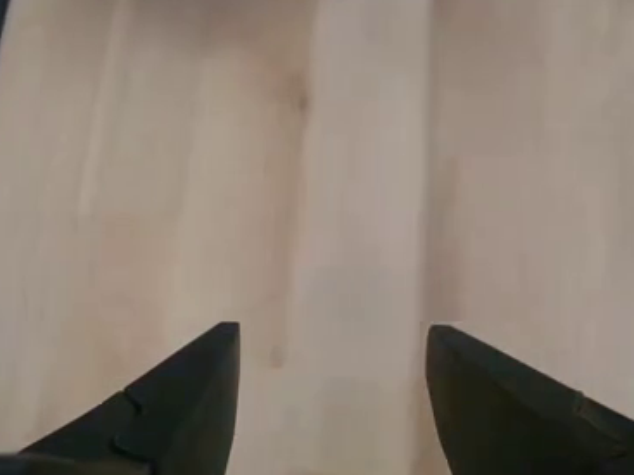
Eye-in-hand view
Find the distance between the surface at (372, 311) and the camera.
20.8cm
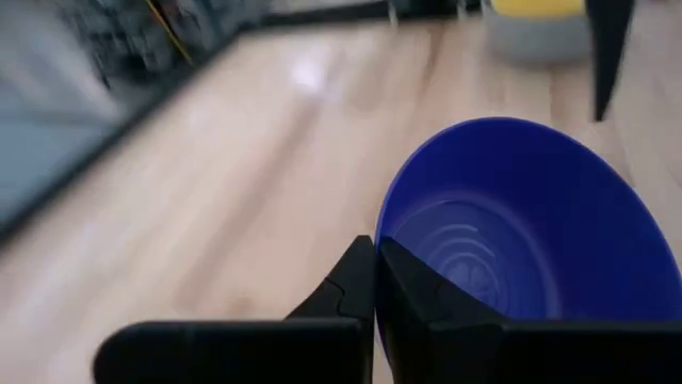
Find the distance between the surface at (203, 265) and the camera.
29.6cm
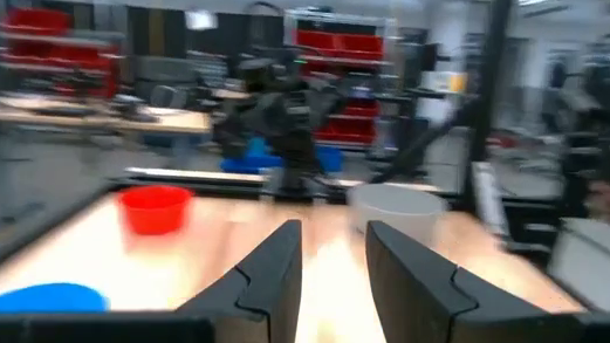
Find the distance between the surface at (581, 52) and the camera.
456.1cm
